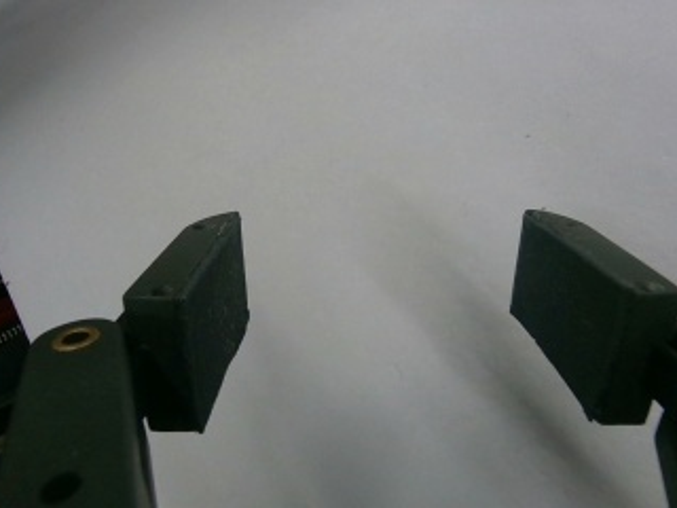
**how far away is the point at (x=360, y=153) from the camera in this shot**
About 17.3 cm from the camera.

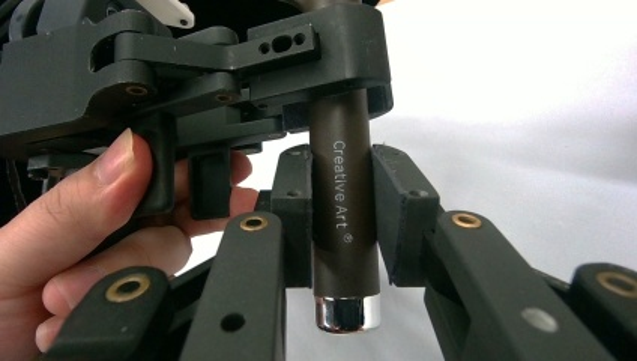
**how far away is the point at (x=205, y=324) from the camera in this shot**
About 4.8 cm from the camera.

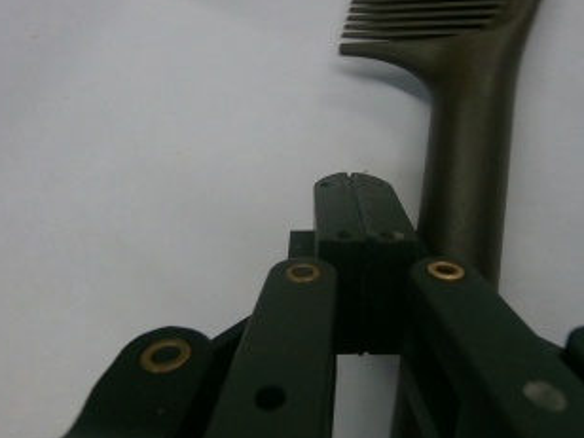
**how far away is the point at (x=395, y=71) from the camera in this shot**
About 11.3 cm from the camera.

